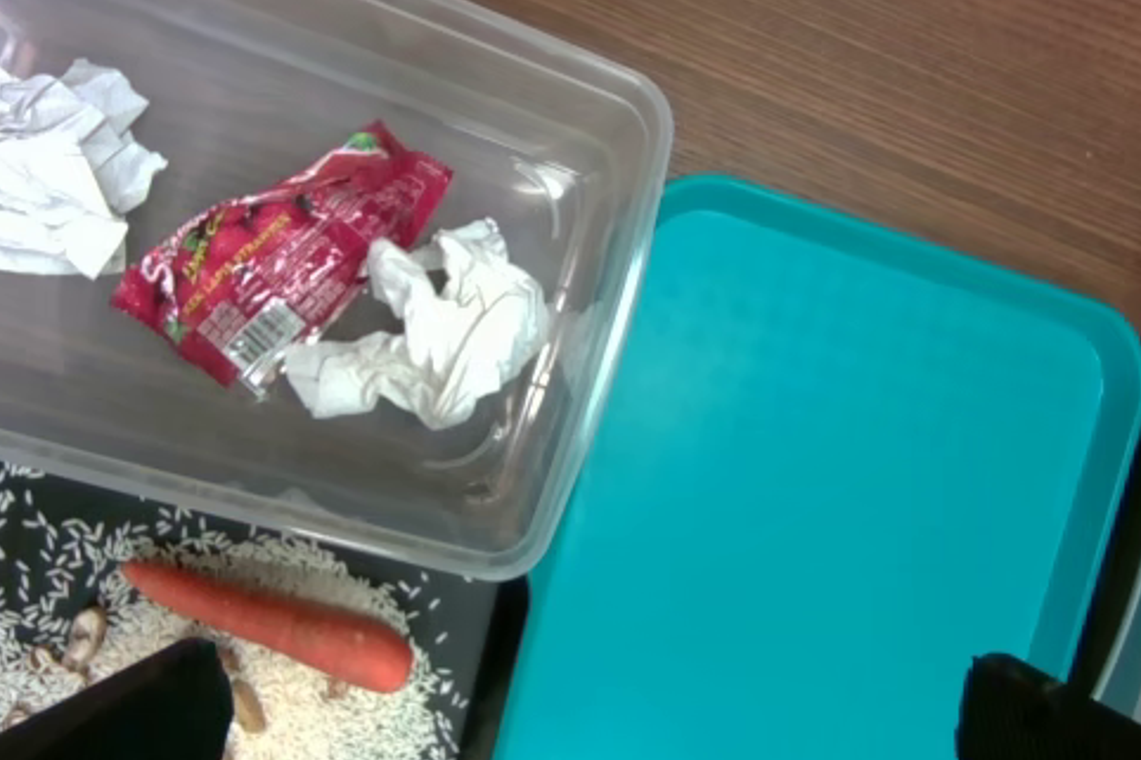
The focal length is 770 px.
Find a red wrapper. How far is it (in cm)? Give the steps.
Location: (249, 280)
Endpoints: (176, 349), (394, 138)
Span in the image = √((394 - 176)² + (349 - 138)²) = 303 px
True span ≈ 12.3 cm
Distance from the camera = focal length × true span / span in the image = 770 × 12.3 / 303 = 31.3 cm
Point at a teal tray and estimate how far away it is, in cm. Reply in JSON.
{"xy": [839, 514], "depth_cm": 40.1}
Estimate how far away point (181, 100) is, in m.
0.330
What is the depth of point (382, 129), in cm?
31.6
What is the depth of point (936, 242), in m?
0.402
